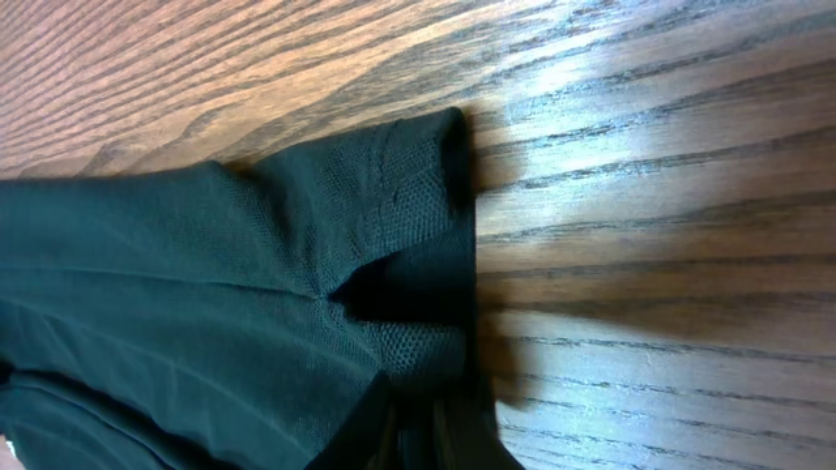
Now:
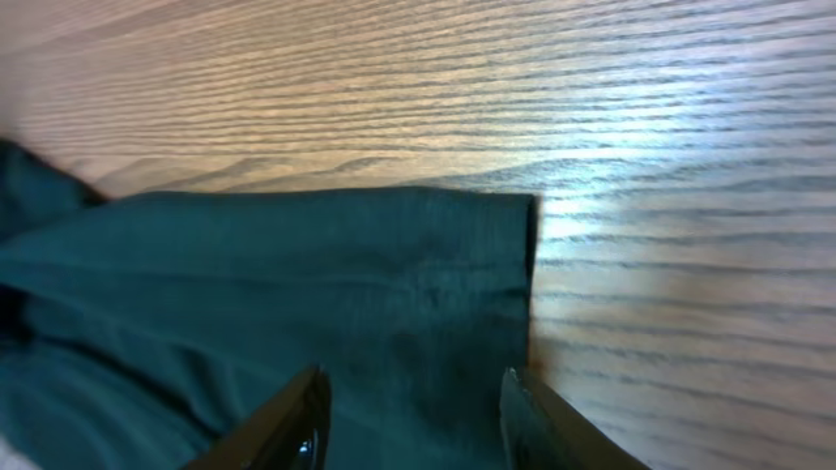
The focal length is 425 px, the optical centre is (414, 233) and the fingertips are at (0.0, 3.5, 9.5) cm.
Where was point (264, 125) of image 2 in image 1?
[103, 100]
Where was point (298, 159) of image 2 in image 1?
[146, 133]
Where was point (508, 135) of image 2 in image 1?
[341, 32]
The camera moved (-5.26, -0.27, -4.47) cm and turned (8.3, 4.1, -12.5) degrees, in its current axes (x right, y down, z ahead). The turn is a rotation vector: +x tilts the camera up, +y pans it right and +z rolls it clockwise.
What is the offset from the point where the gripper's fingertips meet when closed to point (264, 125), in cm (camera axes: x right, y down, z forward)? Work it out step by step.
Match in image 1: (103, 100)
Lens distortion: small
Corrected for the turn = (103, 100) rotated by (-8.3, -4.1, 12.5) degrees = (101, 93)
Shift in x = 101 - 264 = -163 px
Pixels from centre = 101 - 414 = -313 px
Depth = (focal length * move right - pixels from centre * move ahead) / shift = (425 * (-5.26) - (-313) * (-4.47)) / (-163) = (-2235.5 - 1399.11) / (-163) = -3634.61 / (-163) = 22.3 cm
Right of the camera = (x - centre x) * depth / focal length = (264 - 414) * 22.3 / 425 = -7.9 cm
Down from the camera = (y - centre y) * depth / focal length = (125 - 233) * 22.3 / 425 = -5.7 cm
Offset = (right, down, depth) - fingertips = (-7.9, -5.7, 22.3) - (0.0, 3.5, 9.5) = (-7.9, -9.2, 12.8) cm
Between the fingers? no
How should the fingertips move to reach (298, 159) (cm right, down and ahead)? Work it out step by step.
Match in image 1: (146, 133)
Lens distortion: small
Corrected for the turn = (146, 133) rotated by (-8.3, -4.1, 12.5) degrees = (134, 134)
Shift in x = 134 - 298 = -164 px
Pixels from centre = 134 - 414 = -280 px
Depth = (focal length * move right - pixels from centre * move ahead) / shift = (425 * (-5.26) - (-280) * (-4.47)) / (-164) = (-2235.5 - 1251.6) / (-164) = -3487.1 / (-164) = 21.3 cm
Right of the camera = (x - centre x) * depth / focal length = (298 - 414) * 21.3 / 425 = -5.8 cm
Down from the camera = (y - centre y) * depth / focal length = (159 - 233) * 21.3 / 425 = -3.7 cm
Offset = (right, down, depth) - fingertips = (-5.8, -3.7, 21.3) - (0.0, 3.5, 9.5) = (-5.8, -7.2, 11.8) cm
Between the fingers? no
